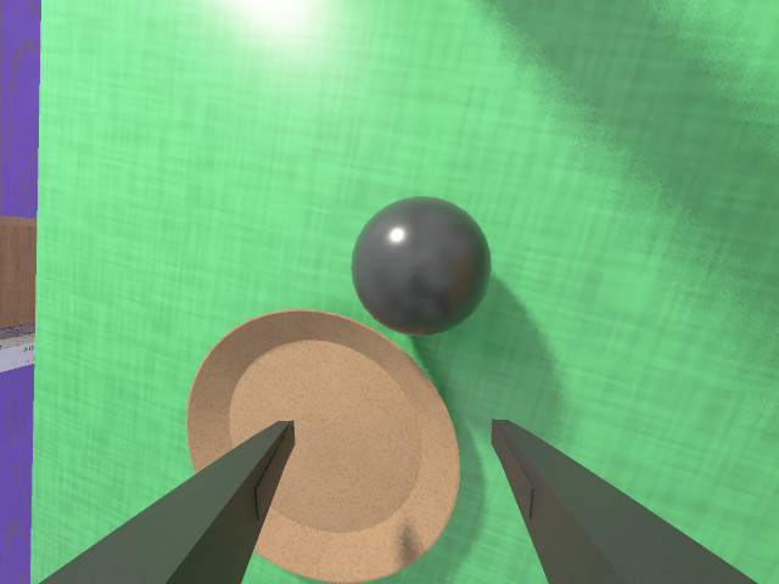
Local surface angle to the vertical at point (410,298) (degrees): 69°
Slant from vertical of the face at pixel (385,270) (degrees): 70°
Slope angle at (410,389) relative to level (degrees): 32°
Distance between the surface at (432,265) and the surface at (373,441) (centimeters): 11.7 cm
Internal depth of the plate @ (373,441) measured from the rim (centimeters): 1.2 cm
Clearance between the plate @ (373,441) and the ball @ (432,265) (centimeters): 1.2 cm
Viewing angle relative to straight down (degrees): 14°
